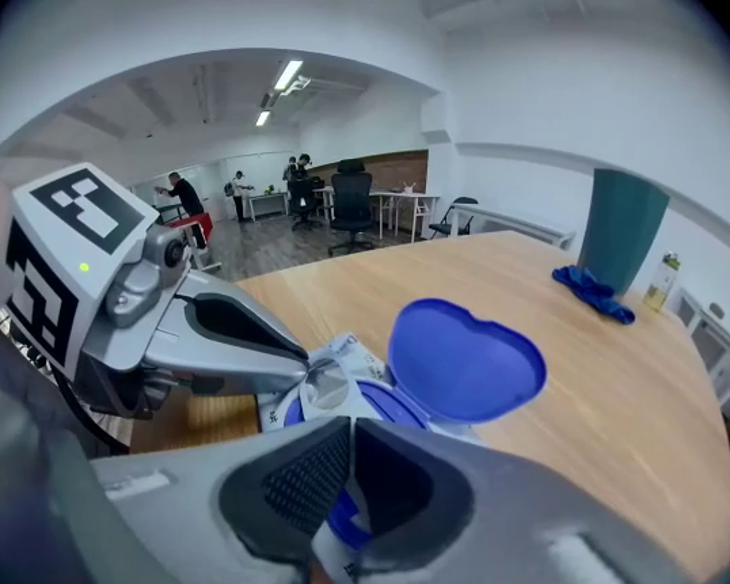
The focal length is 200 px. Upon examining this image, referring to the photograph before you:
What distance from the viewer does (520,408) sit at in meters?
0.134

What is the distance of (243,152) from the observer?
4.562m

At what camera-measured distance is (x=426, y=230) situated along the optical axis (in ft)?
9.845

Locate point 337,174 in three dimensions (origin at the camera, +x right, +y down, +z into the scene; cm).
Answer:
(-33.2, -146.6, 237.6)

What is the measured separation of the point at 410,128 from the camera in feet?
8.853

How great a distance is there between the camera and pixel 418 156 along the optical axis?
2811 mm

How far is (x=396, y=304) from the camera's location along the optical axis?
27.1 cm

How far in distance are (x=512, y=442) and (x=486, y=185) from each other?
9.698 feet

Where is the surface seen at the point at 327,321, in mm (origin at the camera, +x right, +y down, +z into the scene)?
(-45, 35, 239)

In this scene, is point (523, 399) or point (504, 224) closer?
point (523, 399)

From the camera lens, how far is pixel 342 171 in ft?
7.910

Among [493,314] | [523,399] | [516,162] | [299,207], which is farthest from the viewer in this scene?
[299,207]

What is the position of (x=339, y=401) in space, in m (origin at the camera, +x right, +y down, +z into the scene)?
(-0.015, 0.067, 0.114)

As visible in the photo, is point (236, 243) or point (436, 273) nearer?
point (436, 273)

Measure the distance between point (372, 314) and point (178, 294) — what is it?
0.199 metres

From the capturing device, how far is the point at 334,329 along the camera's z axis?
227 millimetres

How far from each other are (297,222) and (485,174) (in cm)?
378.9

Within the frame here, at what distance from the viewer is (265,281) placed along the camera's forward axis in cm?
33.5

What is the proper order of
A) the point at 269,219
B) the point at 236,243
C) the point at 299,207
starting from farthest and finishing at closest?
the point at 269,219 → the point at 299,207 → the point at 236,243

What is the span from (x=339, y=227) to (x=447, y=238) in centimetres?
195.8

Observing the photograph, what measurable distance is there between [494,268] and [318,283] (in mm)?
364

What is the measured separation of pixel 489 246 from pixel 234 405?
671 millimetres

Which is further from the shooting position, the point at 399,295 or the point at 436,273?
the point at 436,273
